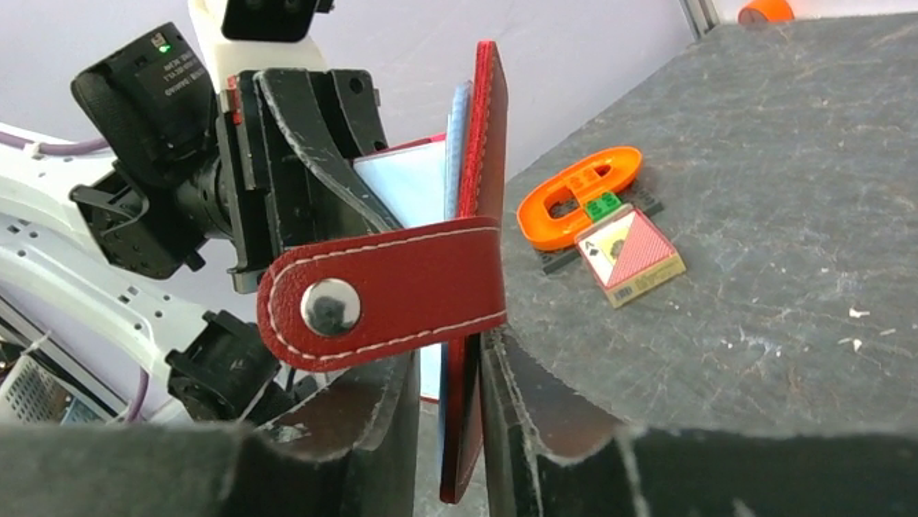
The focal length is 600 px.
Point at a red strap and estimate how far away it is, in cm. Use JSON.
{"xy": [423, 274], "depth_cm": 10.6}
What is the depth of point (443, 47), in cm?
80.0
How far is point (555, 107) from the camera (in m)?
0.877
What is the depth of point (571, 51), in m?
0.858
